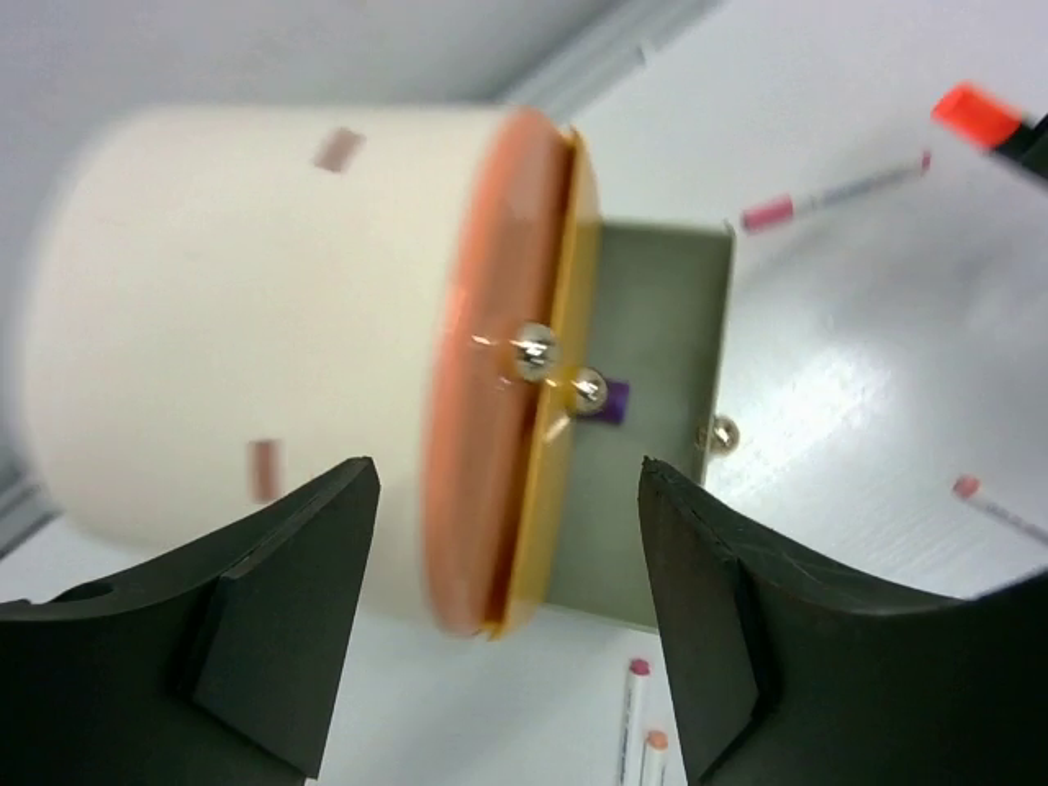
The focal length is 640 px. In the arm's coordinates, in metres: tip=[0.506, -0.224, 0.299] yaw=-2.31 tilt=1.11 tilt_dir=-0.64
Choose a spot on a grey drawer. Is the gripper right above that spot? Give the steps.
Grey drawer: at (616, 508)
Where the gripper would land: (602, 517)
Error right in the picture ≈ 0.009 m
Error up in the picture ≈ 0.005 m
Picture right, in the arm's axes = (cos(yaw), sin(yaw)) = (cos(-2.31), sin(-2.31)) = (-0.674, -0.739)
Picture up, in the arm's axes = (-sin(yaw), cos(yaw)) = (0.739, -0.674)
Move = error right × picture right + error up × picture up = 0.009 × (-0.674, -0.739) + 0.005 × (0.739, -0.674) = (-0.002, -0.010) m
Target = tip + move = (0.506, -0.224) + (-0.002, -0.010) = (0.504, -0.234) m
Distance to move = √((-0.002)² + (-0.010)²) = 0.010 m
Lined up (within 0.02 m)? 0.010 < 0.02, so yes
